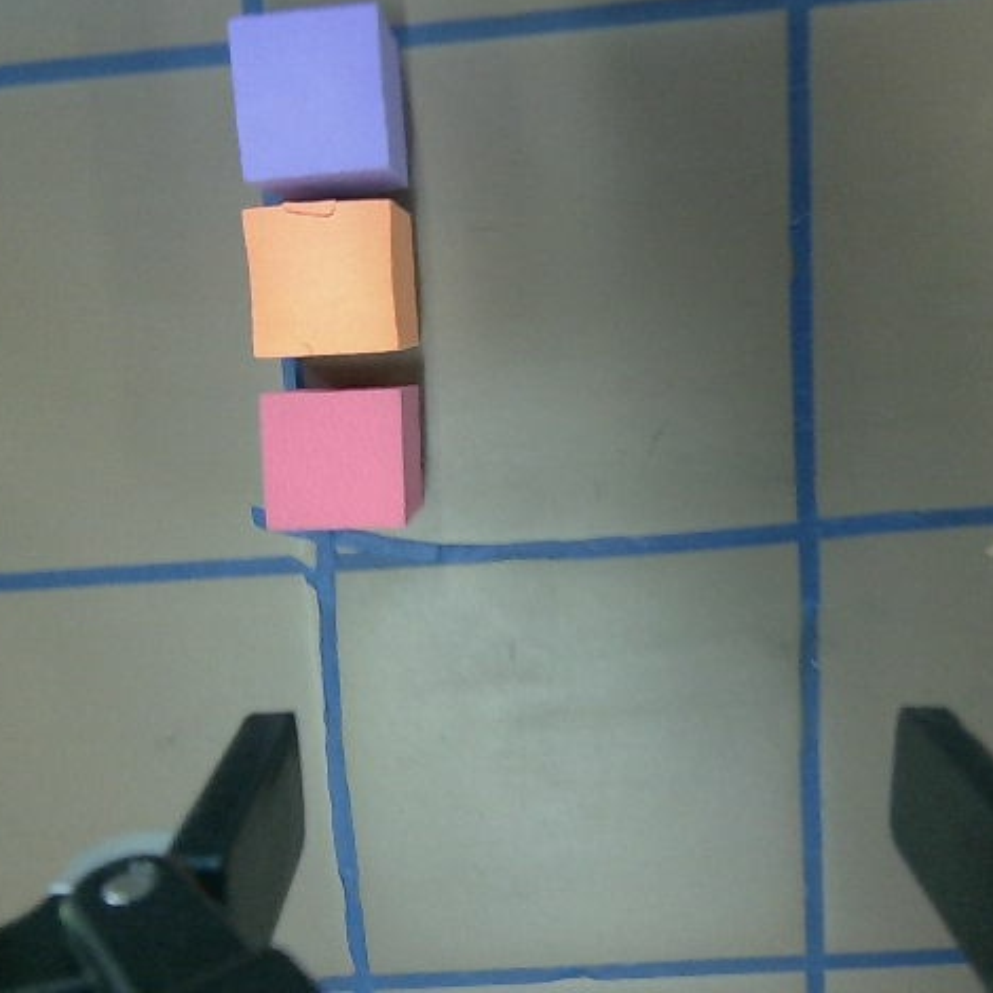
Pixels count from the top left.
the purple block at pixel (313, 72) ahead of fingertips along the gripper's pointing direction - 24.5 cm.
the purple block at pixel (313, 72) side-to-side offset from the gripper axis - Left 9.7 cm.
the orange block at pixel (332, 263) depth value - 38.9 cm.
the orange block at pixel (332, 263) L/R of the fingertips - Left.
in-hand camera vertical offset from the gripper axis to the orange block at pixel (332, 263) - Up 7.5 cm.
